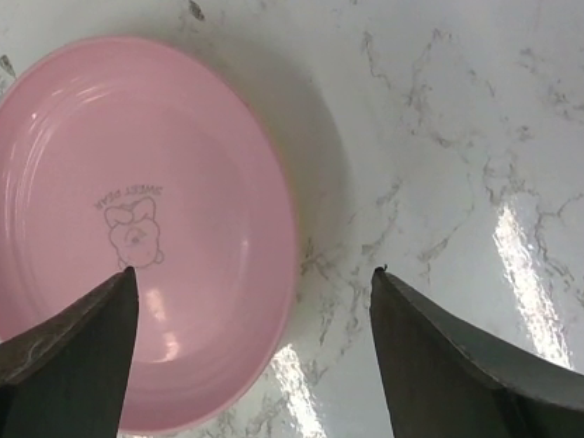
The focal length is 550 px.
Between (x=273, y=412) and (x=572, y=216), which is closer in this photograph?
(x=572, y=216)

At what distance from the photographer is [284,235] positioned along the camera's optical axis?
0.255 meters

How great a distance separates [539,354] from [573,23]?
145 millimetres

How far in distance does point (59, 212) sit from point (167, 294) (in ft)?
0.263

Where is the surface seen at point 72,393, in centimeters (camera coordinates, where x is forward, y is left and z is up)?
(9.6, 3.9, -3.1)

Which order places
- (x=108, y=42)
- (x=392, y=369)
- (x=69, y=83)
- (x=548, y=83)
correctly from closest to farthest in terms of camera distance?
(x=392, y=369) → (x=548, y=83) → (x=108, y=42) → (x=69, y=83)

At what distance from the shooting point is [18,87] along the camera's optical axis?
10.89 inches

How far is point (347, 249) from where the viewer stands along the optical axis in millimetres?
273

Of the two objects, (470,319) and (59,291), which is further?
(59,291)

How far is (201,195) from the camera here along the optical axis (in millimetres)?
279

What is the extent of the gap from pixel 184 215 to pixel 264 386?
3.94 inches

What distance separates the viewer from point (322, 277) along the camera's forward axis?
0.911 feet

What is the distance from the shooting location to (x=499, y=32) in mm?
245

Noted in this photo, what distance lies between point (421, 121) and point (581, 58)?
0.070 meters

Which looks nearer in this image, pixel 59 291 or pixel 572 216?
pixel 572 216

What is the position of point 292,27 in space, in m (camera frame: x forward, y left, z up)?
(0.269, 0.000, 0.095)

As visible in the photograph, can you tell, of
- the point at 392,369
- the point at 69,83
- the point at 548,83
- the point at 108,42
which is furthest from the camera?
the point at 69,83

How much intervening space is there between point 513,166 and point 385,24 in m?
0.087

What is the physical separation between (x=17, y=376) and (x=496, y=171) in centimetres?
22.1

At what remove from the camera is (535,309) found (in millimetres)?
252

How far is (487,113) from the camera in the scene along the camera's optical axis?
24.9 cm

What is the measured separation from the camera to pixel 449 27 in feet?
0.819

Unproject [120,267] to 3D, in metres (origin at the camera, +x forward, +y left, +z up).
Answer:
(0.298, 0.095, -0.027)
